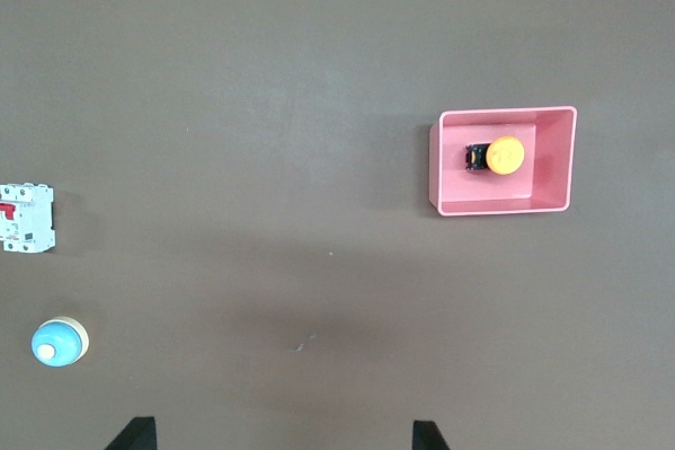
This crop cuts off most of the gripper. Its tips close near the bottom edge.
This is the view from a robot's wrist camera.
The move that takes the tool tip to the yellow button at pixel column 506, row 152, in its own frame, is 21.0 centimetres to the right, 14.9 centimetres up and 30.3 centimetres forward.
